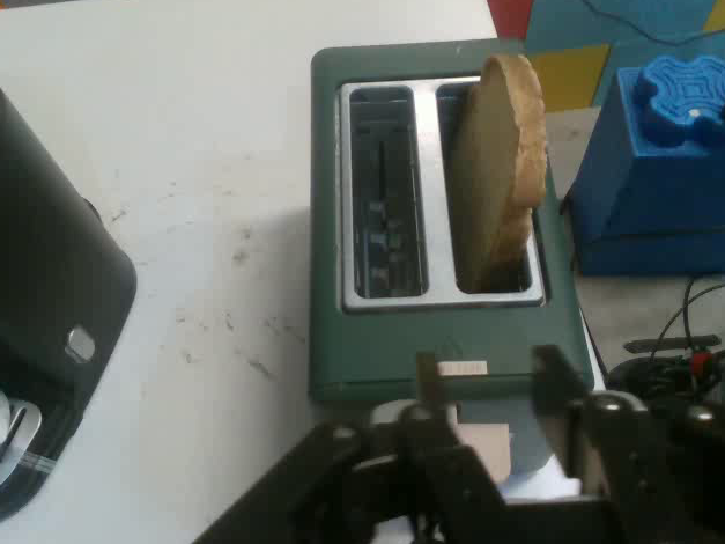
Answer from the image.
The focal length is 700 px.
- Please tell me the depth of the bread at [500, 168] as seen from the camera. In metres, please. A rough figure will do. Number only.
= 0.33
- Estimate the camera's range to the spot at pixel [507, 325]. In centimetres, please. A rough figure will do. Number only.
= 32
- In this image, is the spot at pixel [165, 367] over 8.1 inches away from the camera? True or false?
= true
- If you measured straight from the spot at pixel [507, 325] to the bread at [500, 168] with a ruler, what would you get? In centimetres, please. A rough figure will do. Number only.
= 7
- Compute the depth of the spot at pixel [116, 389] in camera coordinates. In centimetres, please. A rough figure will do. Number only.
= 47
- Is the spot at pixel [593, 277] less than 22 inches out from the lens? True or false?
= false
